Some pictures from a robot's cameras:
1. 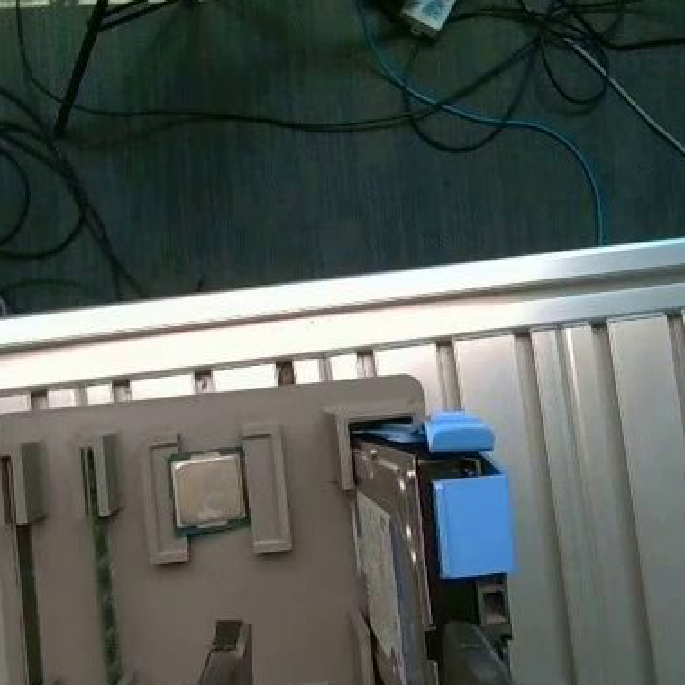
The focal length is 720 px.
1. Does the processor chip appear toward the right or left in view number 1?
left
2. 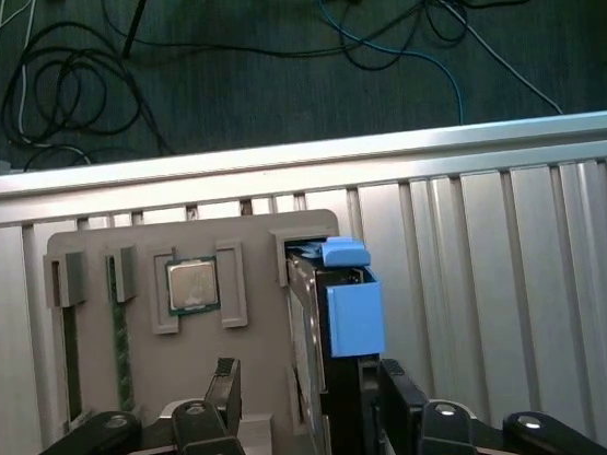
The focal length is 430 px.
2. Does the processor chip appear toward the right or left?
left
